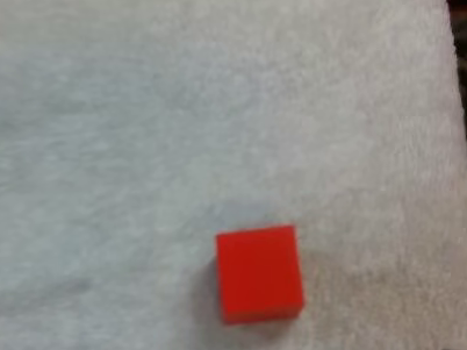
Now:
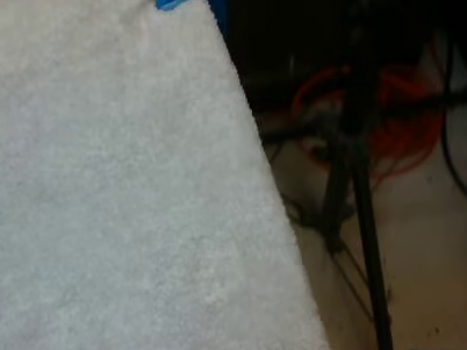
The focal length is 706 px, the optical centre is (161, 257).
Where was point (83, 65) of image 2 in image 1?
out of view
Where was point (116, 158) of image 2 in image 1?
[277, 69]
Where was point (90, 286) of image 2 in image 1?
[218, 223]
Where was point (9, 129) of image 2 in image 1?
[153, 6]
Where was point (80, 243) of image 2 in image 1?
[215, 168]
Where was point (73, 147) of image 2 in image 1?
[227, 43]
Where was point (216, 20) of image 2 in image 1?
out of view
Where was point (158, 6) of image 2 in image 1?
out of view
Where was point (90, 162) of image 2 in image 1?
[243, 67]
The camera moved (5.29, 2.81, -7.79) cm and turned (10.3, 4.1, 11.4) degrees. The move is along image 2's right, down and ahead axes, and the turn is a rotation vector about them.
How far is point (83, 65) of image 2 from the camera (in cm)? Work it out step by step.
Same point in image 1: out of view, so can't triangulate
Estimated depth ≈ 52.9 cm
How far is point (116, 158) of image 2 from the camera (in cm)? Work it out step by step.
Same point in image 1: (277, 69)
Lens distortion: small
With the camera's turn undone = (277, 69) rotated by (-10.3, -4.1, -11.4) degrees = (197, 187)
Disparity in x = 197 − 116 = 81 px
Pixels from centre = 197 − 161 = 36 px
Depth = (focal length × move right − pixels from centre × move ahead) ÷ disparity = (706 × 5.29 − 36 × (-7.79)) ÷ 81 = (3734.74 − (-280.44)) ÷ 81 = 4015.18 ÷ 81 = 49.6 cm
